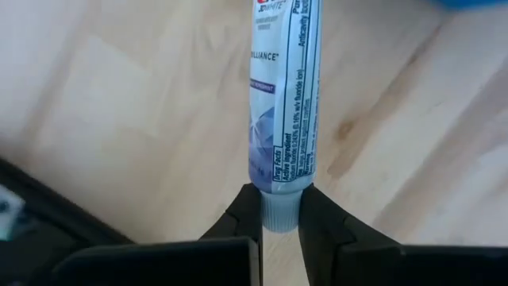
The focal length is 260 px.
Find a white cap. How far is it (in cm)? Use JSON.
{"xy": [279, 203], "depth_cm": 8.6}
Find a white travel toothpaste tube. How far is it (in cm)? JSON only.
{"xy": [286, 19], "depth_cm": 7.2}
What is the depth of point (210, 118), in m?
0.176
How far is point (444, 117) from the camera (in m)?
0.161
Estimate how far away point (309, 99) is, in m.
0.078
